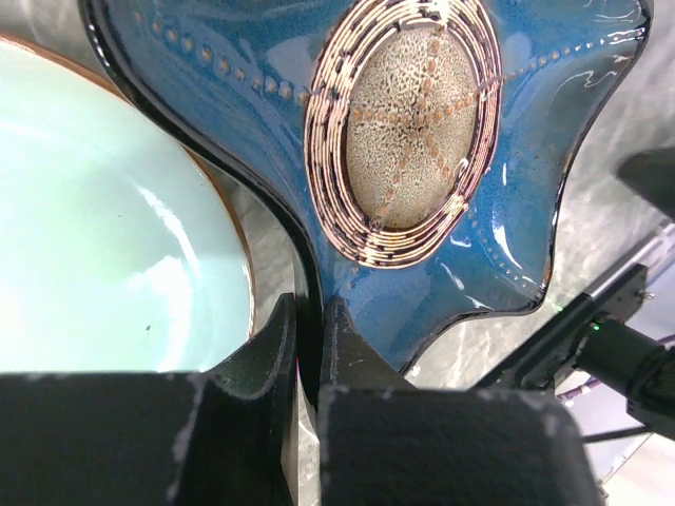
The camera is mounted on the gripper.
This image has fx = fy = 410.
Let me know the depth of pixel (628, 274). In cm, please.

44.0 cm, roughly.

I'm trying to tell which is farther from the camera, pixel (41, 275) or pixel (33, 426).

The farther one is pixel (41, 275).

Find the real distance, not the image one, between pixel (41, 275) and pixel (24, 59). In cm, please.

It comes to 7.4 cm.

Would pixel (392, 46) be more than 7.1 cm from the camera in this shot? Yes or no?

Yes

Depth order question: does pixel (336, 333) come after pixel (639, 74) going away from the camera? Yes or no?

No

the depth at pixel (24, 59) in cm?

It's about 11.4 cm away.

